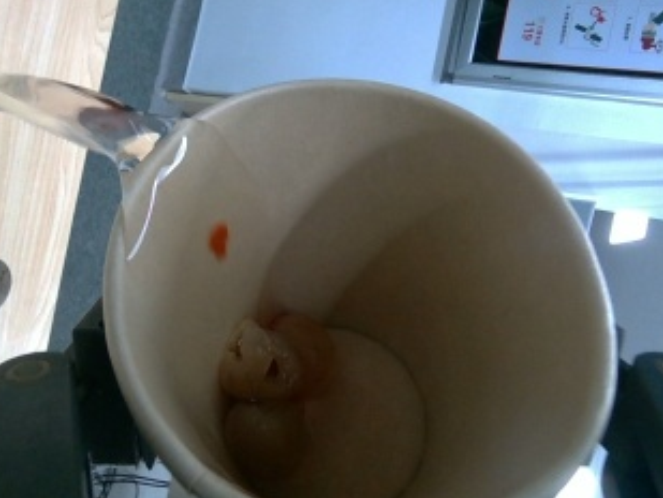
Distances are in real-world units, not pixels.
Question: Measure the straight-line distance from point (531, 86) to point (417, 13).
Answer: 0.39 m

Question: Depth estimate for point (136, 26), please.
Answer: 1.36 m

Question: Point (48, 327) nearer to the lens than point (84, 275)? Write 1 for yes and 0 for no.
Answer: 1

Question: How far away from the viewer does point (267, 265) sit?
Answer: 0.12 m

Question: how far is it point (84, 275) to point (48, 327)
Answer: 1.03 m

Question: dist point (71, 250) to point (136, 26)?
Answer: 0.70 m

Question: does the camera sit more than 2.3 m from point (417, 13)
Write 1 for yes and 0 for no.
Answer: 0

Question: Is point (71, 250) more distant from the camera than 0.7 m? Write 1 for yes and 0 for no.
Answer: 1

